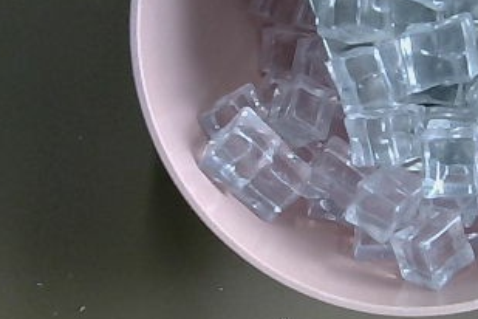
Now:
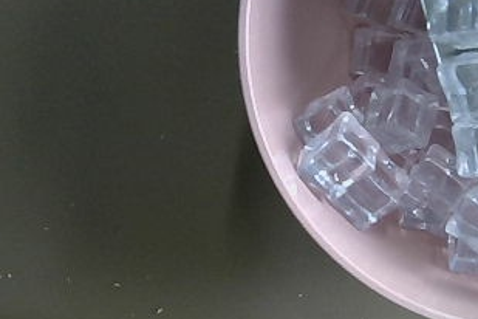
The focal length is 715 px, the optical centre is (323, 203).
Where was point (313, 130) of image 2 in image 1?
[219, 126]
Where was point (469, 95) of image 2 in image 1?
[359, 87]
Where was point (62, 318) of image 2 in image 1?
out of view
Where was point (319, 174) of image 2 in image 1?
[224, 168]
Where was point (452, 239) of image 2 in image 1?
[355, 227]
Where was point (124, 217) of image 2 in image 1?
[44, 217]
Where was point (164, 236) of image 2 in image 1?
[85, 235]
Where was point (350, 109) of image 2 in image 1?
[254, 105]
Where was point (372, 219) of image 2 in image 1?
[277, 210]
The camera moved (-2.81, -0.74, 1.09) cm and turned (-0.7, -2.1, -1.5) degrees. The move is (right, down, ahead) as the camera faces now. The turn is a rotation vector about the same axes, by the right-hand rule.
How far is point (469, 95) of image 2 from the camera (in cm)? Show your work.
Same point in image 1: (359, 87)
Lens distortion: small
With the camera's turn undone = (359, 87) rotated by (0.7, 2.1, 1.5) degrees = (389, 79)
Disparity in x = 389 - 469 = -80 px
Pixels from centre = 389 - 323 = 66 px
Depth = (focal length * move right - pixels from centre * move ahead) / disparity = (715 * (-2.81) - 66 * 1.09) / (-80) = (-2009.15 - 71.94) / (-80) = -2081.09 / (-80) = 26.0 cm
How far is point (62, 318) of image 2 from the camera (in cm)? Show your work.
Same point in image 1: out of view, so can't triangulate
Depth ~ 34.7 cm
